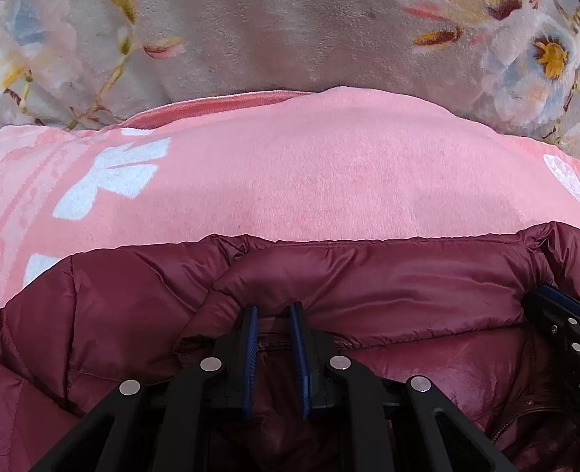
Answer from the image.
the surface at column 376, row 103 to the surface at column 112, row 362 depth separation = 136mm
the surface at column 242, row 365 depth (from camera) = 76mm
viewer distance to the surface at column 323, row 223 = 143mm
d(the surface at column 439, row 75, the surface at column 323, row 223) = 229mm
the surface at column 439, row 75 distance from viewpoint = 211mm
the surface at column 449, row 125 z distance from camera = 205mm
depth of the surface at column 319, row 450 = 74mm
